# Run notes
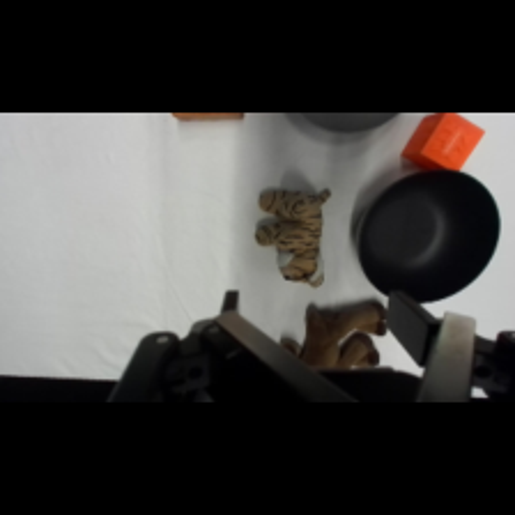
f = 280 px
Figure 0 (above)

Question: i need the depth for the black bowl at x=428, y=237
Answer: approx. 42.6 centimetres

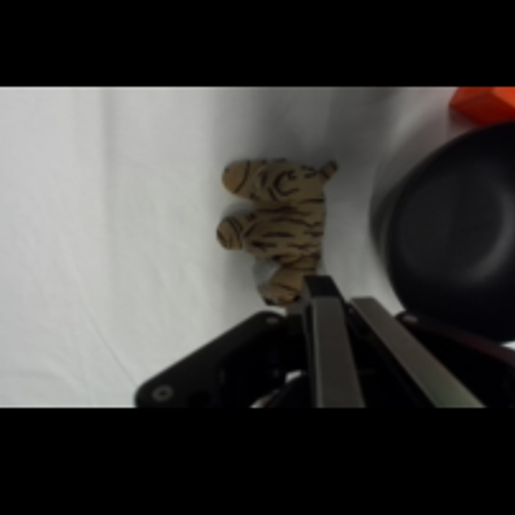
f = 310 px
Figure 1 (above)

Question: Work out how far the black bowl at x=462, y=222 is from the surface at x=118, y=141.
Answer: approx. 33.4 centimetres

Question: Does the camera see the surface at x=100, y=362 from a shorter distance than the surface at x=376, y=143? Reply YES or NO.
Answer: NO

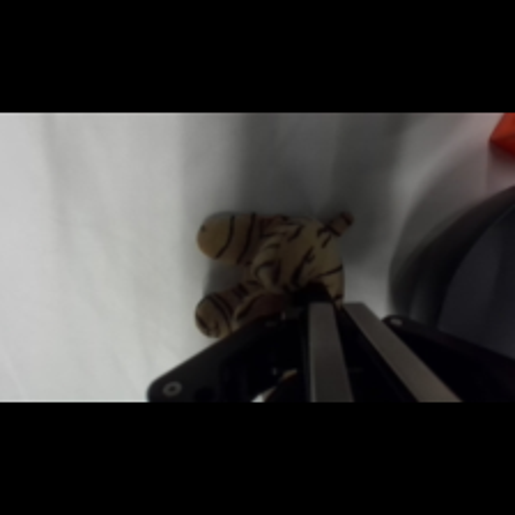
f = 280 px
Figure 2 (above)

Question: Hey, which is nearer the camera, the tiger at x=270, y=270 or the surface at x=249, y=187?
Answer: the tiger at x=270, y=270

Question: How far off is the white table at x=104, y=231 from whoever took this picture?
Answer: approx. 19.1 centimetres

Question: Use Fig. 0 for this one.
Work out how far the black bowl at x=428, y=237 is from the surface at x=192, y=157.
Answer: approx. 37.5 centimetres

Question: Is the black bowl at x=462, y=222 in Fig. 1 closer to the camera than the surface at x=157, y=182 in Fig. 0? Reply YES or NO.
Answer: YES

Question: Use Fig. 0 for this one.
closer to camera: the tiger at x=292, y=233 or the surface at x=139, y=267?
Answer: the tiger at x=292, y=233

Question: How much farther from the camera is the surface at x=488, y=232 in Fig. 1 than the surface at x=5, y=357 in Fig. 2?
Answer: 9.4 centimetres

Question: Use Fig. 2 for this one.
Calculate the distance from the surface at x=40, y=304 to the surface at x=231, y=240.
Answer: approx. 14.9 centimetres

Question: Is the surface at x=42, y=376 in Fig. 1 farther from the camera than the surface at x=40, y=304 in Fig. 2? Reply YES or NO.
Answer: YES

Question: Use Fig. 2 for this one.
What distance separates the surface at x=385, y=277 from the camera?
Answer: approx. 21.0 centimetres

